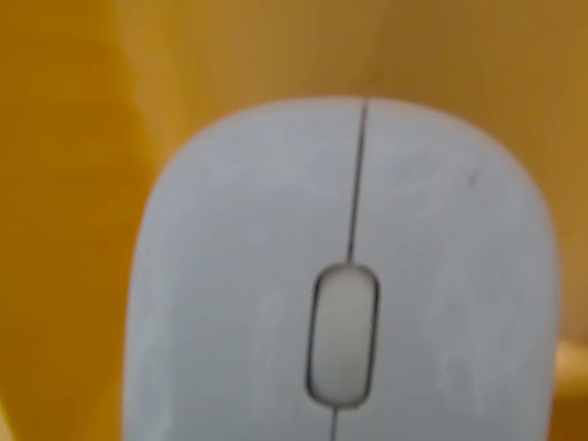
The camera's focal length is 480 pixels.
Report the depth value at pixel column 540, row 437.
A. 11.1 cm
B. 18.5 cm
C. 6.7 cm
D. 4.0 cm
C
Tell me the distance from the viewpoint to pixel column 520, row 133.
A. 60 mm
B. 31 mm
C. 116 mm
C
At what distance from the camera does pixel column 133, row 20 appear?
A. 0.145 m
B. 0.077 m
A
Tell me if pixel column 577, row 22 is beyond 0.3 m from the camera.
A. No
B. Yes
A
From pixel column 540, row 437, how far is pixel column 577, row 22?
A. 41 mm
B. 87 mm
B
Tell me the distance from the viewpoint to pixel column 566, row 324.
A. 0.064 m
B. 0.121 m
B
